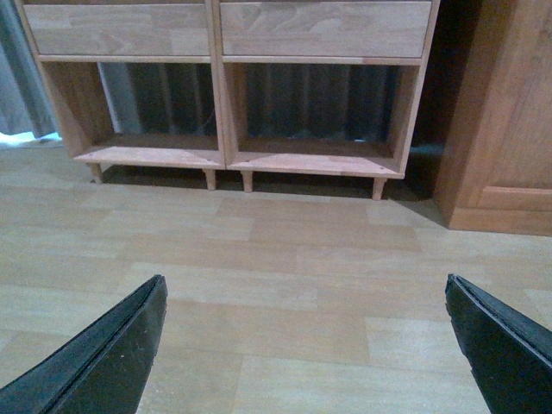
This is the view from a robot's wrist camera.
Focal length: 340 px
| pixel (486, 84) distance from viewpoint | 85 cm |
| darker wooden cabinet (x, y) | (509, 113) |
